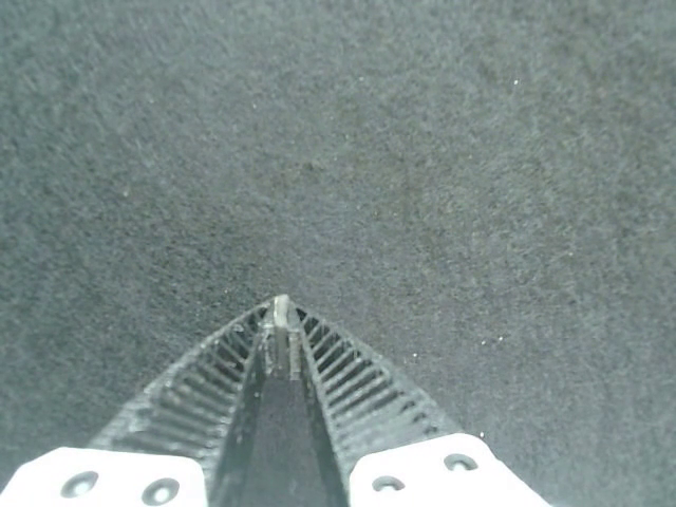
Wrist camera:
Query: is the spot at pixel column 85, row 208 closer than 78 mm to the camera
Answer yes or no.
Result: No
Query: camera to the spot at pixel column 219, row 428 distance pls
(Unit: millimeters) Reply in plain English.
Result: I'd say 89 mm.
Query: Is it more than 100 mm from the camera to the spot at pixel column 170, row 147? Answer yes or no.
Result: Yes
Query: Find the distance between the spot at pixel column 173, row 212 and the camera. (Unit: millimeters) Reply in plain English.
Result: Somewhere near 157 mm.
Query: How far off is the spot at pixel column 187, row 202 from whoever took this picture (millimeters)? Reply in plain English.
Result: About 157 mm from the camera.
